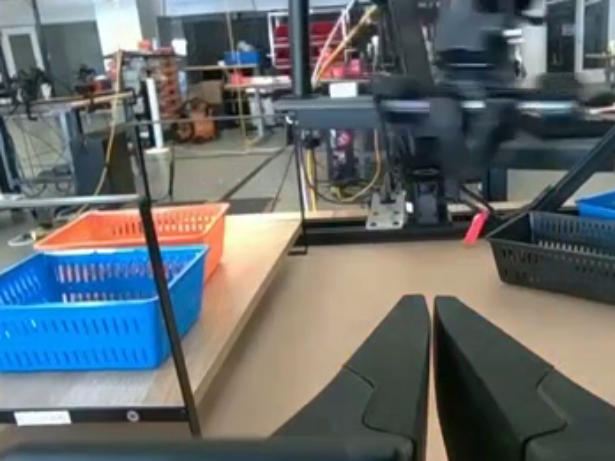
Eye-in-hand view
Nearer to camera: pixel (209, 37), or pixel (380, 447)?
=> That's pixel (380, 447).
Is pixel (158, 371) in front of pixel (175, 98), as seen from the camera? Reply YES or NO.
=> YES
Tell me the distance between pixel (175, 98) and pixel (516, 421). (Unit: cm)
=> Just about 410.9 cm.
How far from the camera would you say pixel (189, 370) is, in cm?
=> I'd say 42.2 cm.
